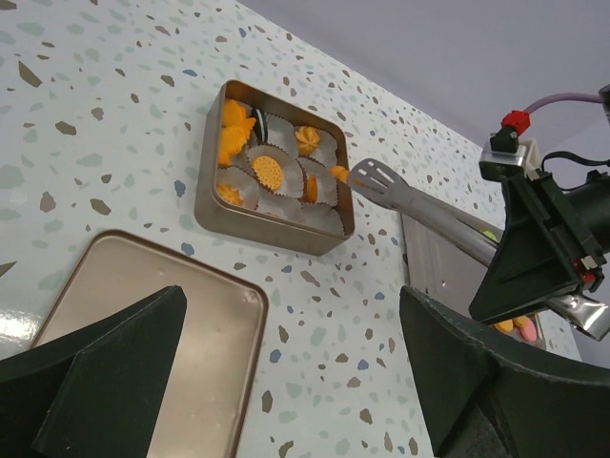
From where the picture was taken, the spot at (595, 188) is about 0.293 m away.
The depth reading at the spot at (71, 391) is 0.077 m.
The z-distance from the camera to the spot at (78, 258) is 0.325 m.
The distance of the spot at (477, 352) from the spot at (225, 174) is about 0.387 m.
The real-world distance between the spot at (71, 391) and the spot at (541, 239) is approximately 0.320 m.
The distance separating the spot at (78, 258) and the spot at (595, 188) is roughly 0.437 m.
